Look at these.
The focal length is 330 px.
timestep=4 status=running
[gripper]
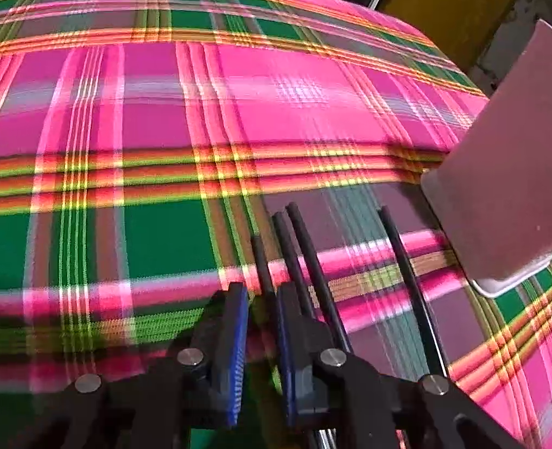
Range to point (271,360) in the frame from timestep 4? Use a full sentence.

Looking through the camera, point (271,360) in the frame from timestep 4 is about 12.2 cm away.

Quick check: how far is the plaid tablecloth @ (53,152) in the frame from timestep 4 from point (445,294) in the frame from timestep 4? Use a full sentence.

The vector from the plaid tablecloth @ (53,152) in the frame from timestep 4 to point (445,294) in the frame from timestep 4 has a length of 21.9 cm.

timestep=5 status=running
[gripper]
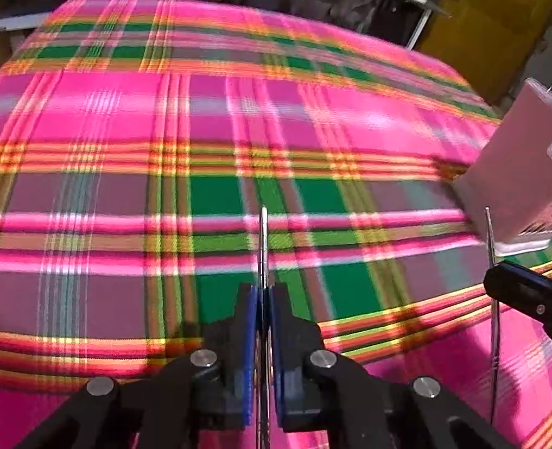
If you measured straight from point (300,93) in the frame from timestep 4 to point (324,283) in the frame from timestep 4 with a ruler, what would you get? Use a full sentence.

From point (300,93) in the frame from timestep 4 to point (324,283) in the frame from timestep 4 it is 13.9 cm.

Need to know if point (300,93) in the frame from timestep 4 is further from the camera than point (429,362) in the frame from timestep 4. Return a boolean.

true

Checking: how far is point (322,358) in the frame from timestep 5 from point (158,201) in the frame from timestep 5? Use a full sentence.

As the crow flies, point (322,358) in the frame from timestep 5 to point (158,201) in the frame from timestep 5 is 15.9 cm.

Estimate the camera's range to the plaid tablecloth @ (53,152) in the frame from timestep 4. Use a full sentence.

From where the picture was taken, the plaid tablecloth @ (53,152) in the frame from timestep 4 is about 13.4 cm away.

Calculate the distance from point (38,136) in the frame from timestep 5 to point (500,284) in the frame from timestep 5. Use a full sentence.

A straight line from point (38,136) in the frame from timestep 5 to point (500,284) in the frame from timestep 5 would be 32.4 cm long.

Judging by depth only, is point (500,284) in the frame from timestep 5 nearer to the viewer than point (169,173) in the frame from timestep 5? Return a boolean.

true

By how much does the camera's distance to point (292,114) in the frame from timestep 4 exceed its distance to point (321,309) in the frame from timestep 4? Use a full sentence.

The extra depth of point (292,114) in the frame from timestep 4 over point (321,309) in the frame from timestep 4 is 6.3 cm.

